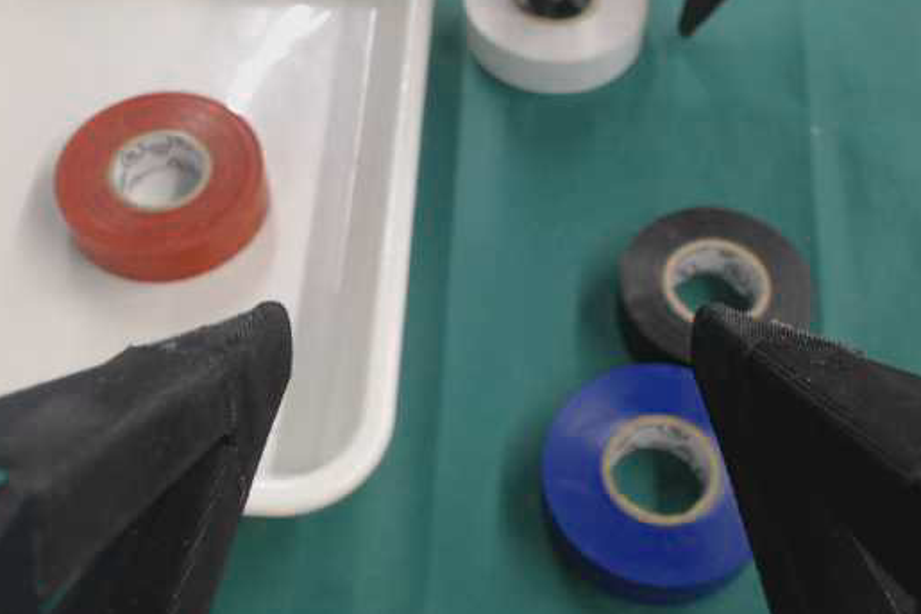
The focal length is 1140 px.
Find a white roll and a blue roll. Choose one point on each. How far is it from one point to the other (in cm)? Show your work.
White roll: at (544, 56), depth ≈ 45.2 cm
Blue roll: at (648, 557), depth ≈ 33.9 cm
Offset across the image ≈ 17.4 cm
Depth offset = 45.2 - 33.9 = 11.3 cm
Straight-line distance = sqrt(offset across the image^2 + depth offset^2) = sqrt(17.4^2 + 11.3^2) = 20.7 cm
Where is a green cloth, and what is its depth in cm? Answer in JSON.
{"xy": [862, 97], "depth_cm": 46.7}
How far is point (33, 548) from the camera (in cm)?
9.1
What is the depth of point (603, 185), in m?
0.440
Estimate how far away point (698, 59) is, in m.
0.477
